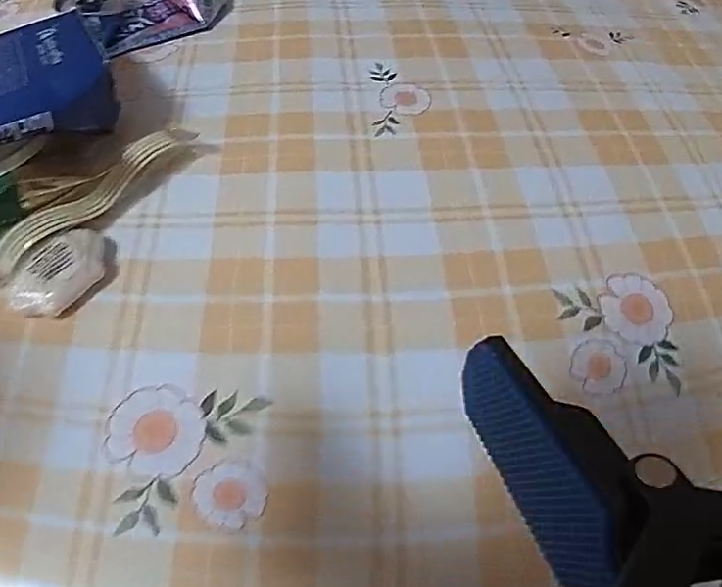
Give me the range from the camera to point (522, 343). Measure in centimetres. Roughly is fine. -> Depth: 25cm.
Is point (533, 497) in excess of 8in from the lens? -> no
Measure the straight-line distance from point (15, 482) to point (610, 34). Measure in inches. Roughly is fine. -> Best guess: 18in.
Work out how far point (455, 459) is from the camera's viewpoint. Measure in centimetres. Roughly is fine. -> Depth: 22cm.
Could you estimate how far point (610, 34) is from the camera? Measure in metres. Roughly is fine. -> The depth is 0.40m.
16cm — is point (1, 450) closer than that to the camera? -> no
